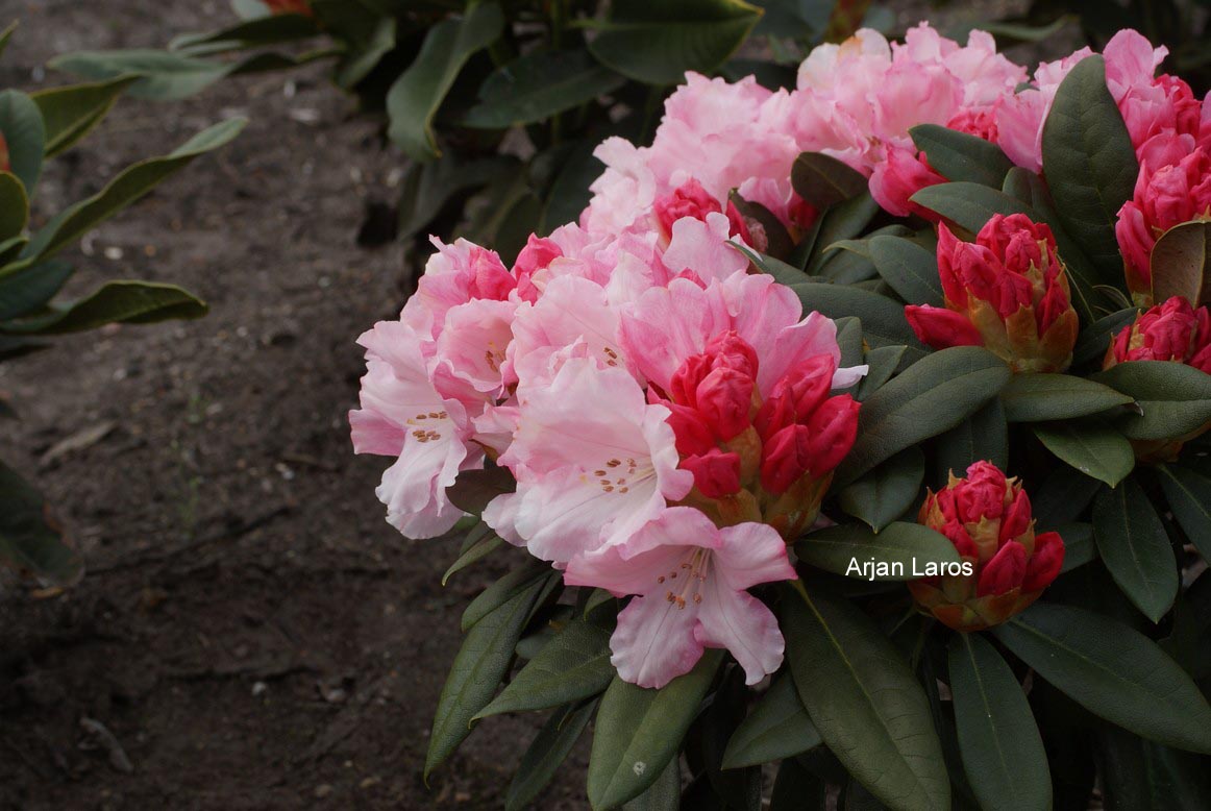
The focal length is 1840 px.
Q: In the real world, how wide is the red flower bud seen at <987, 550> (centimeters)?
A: around 3.9 cm
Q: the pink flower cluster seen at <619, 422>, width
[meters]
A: around 0.110 m
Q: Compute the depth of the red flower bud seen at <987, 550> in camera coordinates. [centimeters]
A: around 43.9 cm
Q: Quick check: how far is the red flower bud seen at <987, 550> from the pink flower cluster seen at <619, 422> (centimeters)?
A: around 9.3 cm
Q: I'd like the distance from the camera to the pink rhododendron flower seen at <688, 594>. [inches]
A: around 17.5 in
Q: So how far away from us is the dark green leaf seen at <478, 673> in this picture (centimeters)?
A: around 49.2 cm
